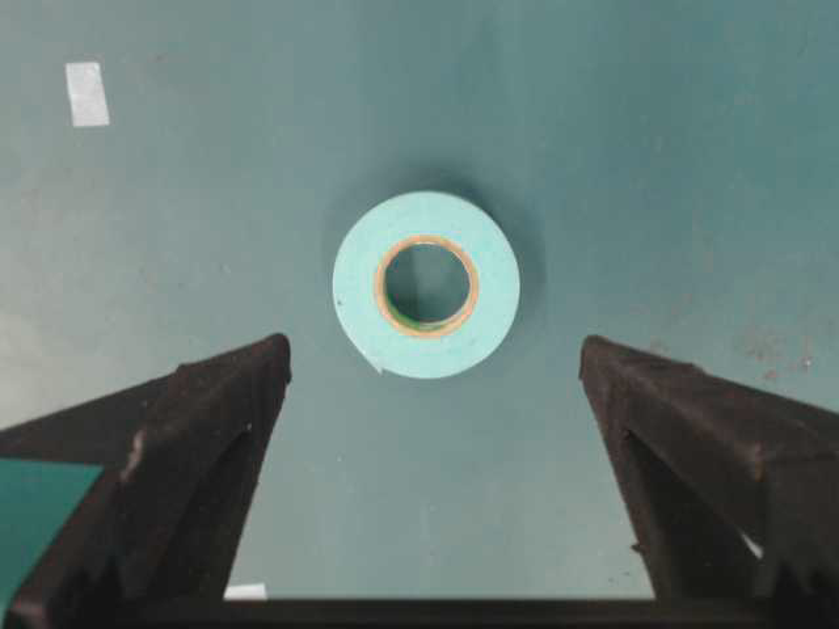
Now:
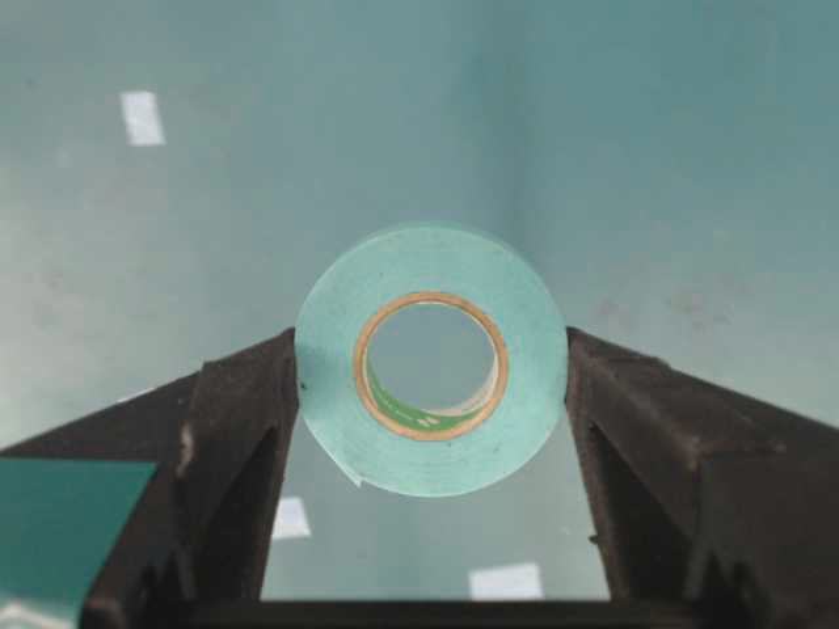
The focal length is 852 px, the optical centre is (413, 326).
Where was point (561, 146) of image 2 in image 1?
[597, 138]
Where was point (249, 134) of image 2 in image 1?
[216, 116]
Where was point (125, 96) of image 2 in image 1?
[70, 67]
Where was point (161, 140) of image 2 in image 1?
[109, 121]
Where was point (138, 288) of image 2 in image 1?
[74, 303]
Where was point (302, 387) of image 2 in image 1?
moved
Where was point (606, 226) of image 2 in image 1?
[652, 241]
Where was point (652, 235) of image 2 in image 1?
[711, 254]
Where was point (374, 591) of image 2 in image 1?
out of view
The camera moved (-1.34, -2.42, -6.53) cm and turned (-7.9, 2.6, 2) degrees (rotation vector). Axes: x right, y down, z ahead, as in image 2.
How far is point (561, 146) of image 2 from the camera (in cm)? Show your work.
Match in image 1: (597, 138)
Lens distortion: small
Corrected for the turn = (597, 138) rotated by (7.9, -2.6, -2) degrees = (555, 6)
Disparity in y = 6 − 146 = -140 px
Pixels from centre = 6 − 326 = -320 px
Depth = (focal length × move down − pixels from centre × move ahead) ÷ disparity = (852 × (-2.42) − (-320) × (-6.53)) ÷ (-140) = (-2061.84 − 2089.6) ÷ (-140) = -4151.44 ÷ (-140) = 29.7 cm
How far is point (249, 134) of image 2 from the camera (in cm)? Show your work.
Match in image 1: (216, 116)
Lens distortion: small
Corrected for the turn = (216, 116) rotated by (7.9, -2.6, -2) degrees = (155, -9)
Disparity in y = -9 − 134 = -143 px
Pixels from centre = -9 − 326 = -335 px
Depth = (focal length × move down − pixels from centre × move ahead) ÷ disparity = (852 × (-2.42) − (-335) × (-6.53)) ÷ (-143) = (-2061.84 − 2187.55) ÷ (-143) = -4249.39 ÷ (-143) = 29.7 cm
